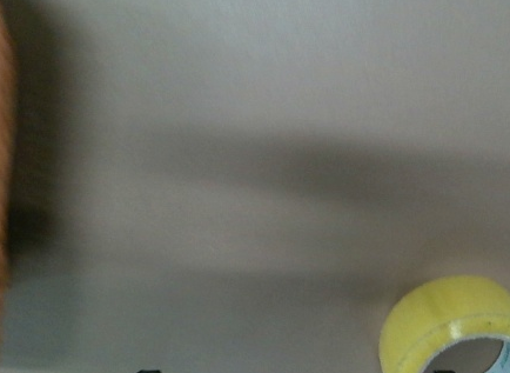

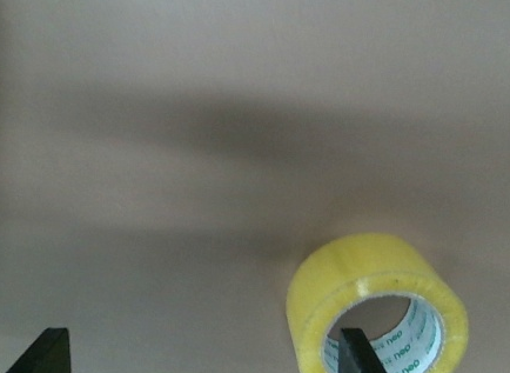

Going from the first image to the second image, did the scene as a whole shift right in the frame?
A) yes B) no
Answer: B
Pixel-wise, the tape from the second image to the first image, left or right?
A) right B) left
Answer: A
